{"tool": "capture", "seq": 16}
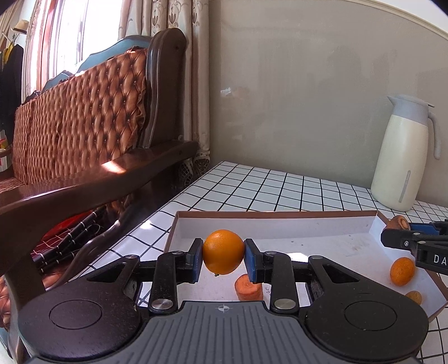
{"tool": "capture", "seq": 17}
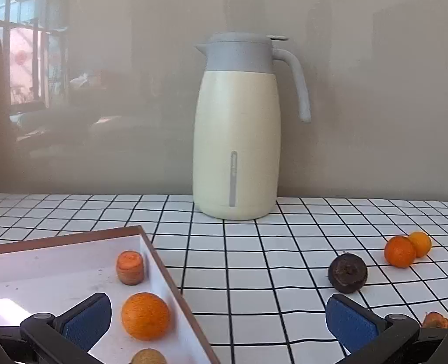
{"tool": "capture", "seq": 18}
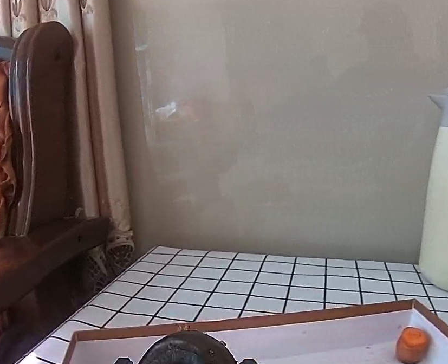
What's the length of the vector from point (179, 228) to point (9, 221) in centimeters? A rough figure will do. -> Approximately 29 cm.
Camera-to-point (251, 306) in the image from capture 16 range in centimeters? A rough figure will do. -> Approximately 6 cm.
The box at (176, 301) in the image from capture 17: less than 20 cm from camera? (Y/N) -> N.
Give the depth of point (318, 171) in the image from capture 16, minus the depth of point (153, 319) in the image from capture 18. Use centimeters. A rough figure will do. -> 12 cm.
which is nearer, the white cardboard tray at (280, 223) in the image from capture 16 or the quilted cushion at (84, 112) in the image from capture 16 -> The white cardboard tray.
